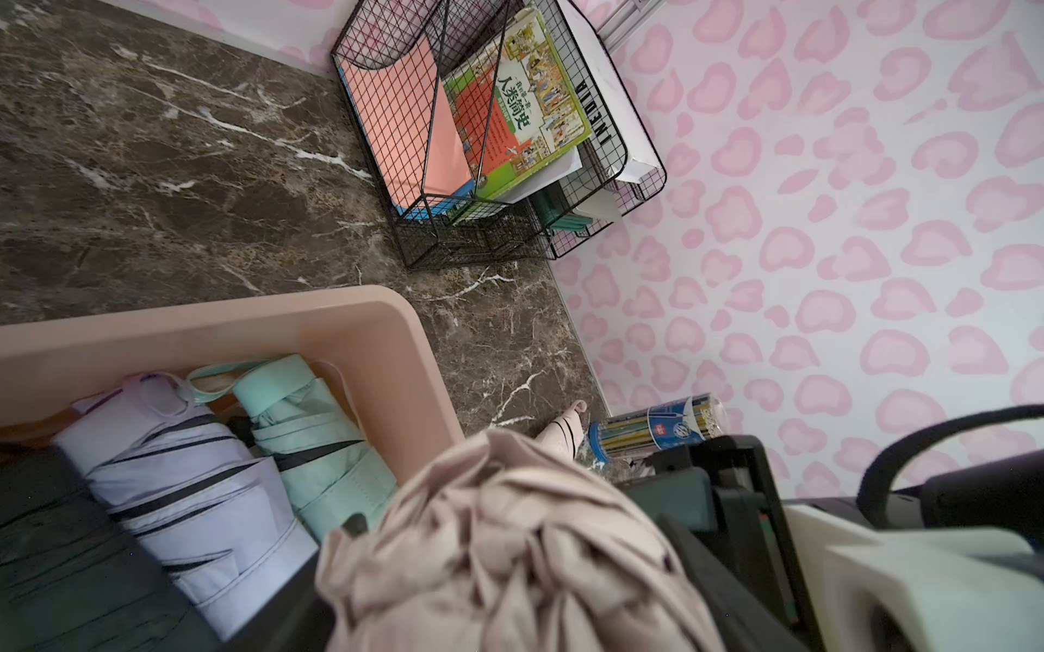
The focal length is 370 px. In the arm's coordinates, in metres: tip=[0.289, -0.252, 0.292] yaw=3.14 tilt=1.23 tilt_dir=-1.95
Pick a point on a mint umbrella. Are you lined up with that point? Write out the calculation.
Mint umbrella: pixel (316, 451)
Spot straight below the gripper: (270, 561)
Offset right in the picture ≈ 0.007 m
Offset up in the picture ≈ 0.057 m
Picture right, in the arm's axes = (cos(yaw), sin(yaw)) = (cos(3.14), sin(3.14)) = (-1.000, 0.002)
Picture up, in the arm's axes = (-sin(yaw), cos(yaw)) = (-0.002, -1.000)
Move = offset right * picture right + offset up * picture up = 0.007 * (-1.000, 0.002) + 0.057 * (-0.002, -1.000) = (-0.007, -0.057) m
New position = tip + move = (0.289, -0.252) + (-0.007, -0.057) = (0.282, -0.309) m
Distance to move = sqrt((-0.007)^2 + (-0.057)^2) = 0.057 m
Lined up (within 0.02 m)? 0.057 >= 0.02, so no
